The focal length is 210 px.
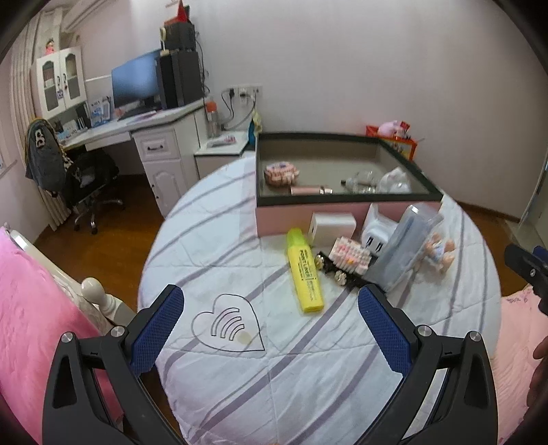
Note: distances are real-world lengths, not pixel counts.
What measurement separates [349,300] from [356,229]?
105 millimetres

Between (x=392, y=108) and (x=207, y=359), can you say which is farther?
(x=392, y=108)

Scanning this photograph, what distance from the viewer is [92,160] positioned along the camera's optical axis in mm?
1176

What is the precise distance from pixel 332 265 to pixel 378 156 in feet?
1.09

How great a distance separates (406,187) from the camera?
266 mm

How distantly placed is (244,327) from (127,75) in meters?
1.79

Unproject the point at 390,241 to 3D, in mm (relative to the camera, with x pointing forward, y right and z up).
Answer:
(175, 115, -15)

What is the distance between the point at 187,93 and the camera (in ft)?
3.38

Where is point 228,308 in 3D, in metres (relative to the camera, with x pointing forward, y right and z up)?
(0.188, -0.038, -0.079)

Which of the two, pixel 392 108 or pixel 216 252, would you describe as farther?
pixel 392 108

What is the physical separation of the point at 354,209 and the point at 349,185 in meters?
0.10

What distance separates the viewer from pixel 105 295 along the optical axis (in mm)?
407

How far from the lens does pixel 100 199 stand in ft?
4.85

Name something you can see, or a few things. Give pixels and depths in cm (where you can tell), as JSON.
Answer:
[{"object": "black strip", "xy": [357, 280], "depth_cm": 19.9}, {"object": "pink box", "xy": [341, 209], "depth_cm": 24.1}, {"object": "yellow highlighter", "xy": [304, 269], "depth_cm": 20.9}, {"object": "white charger", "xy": [333, 225], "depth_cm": 23.0}, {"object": "small doll", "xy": [440, 253], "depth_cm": 18.7}, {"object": "clear plastic case", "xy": [408, 246]}]

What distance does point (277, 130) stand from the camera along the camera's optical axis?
1.39m

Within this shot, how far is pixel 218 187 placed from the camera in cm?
34.9

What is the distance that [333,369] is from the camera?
0.14 m

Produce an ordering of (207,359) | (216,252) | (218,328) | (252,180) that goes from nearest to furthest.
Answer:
(207,359) → (218,328) → (216,252) → (252,180)
